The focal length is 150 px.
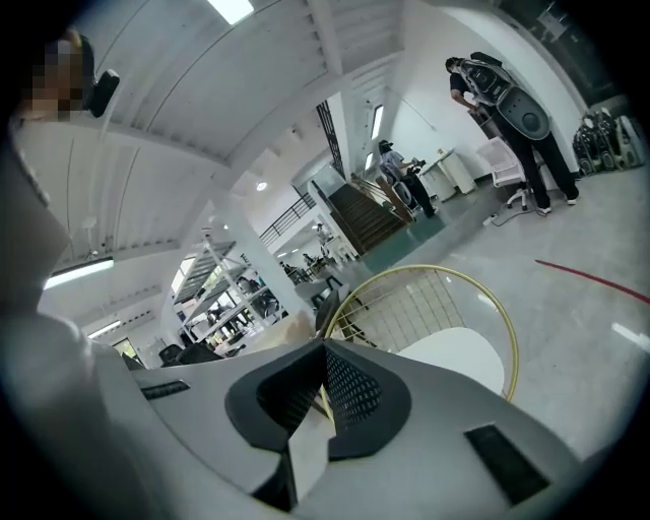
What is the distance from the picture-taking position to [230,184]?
1.817 m

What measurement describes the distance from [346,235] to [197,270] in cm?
289.0

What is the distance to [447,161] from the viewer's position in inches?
71.62

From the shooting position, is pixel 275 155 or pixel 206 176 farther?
pixel 275 155

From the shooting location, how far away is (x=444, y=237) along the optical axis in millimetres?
1544

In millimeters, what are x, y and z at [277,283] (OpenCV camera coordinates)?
(-605, 315, 1871)

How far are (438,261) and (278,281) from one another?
1.958 meters

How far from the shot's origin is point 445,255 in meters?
1.559

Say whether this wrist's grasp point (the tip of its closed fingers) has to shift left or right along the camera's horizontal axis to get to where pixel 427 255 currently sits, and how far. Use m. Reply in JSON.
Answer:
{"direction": "right", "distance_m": 1.204}

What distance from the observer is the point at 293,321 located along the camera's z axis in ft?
3.170

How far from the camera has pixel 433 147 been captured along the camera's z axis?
7.142 feet

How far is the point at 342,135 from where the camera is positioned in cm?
272.7

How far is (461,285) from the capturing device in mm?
1008

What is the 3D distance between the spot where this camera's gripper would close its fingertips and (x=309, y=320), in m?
1.117

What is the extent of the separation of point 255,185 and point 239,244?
17.178ft

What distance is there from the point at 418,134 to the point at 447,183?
3.650 feet

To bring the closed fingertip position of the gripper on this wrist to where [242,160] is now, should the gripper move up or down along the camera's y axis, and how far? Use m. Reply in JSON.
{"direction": "up", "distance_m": 1.354}

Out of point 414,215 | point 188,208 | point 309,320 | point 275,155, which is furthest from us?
point 275,155

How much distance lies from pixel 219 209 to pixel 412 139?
3.837m

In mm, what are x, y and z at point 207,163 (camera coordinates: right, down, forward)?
(-1401, -1140, 1378)

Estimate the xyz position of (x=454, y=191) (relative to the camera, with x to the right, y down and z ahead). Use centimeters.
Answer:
(250.3, -131.4, 232.6)

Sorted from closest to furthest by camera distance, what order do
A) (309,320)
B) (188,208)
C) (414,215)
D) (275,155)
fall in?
(309,320)
(188,208)
(414,215)
(275,155)

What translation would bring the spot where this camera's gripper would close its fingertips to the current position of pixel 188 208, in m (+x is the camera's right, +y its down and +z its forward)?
(-2.154, -0.844, 1.768)

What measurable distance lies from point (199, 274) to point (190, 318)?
785mm

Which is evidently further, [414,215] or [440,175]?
[414,215]

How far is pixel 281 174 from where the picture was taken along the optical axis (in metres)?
5.630
